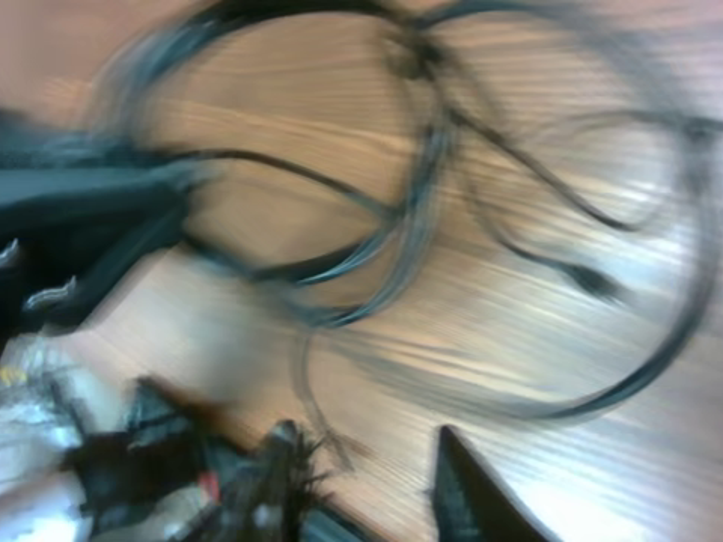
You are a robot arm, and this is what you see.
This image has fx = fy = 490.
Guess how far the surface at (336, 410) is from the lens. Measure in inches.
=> The depth is 19.4 inches.
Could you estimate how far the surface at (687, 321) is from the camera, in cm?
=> I'd say 31.9 centimeters.
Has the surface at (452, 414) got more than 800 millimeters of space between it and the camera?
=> No
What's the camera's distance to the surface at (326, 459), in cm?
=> Somewhere near 50.2 centimeters.
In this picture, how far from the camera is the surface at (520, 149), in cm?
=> About 38.0 centimeters.
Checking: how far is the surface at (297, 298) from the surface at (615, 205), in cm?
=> About 31.3 centimeters apart.
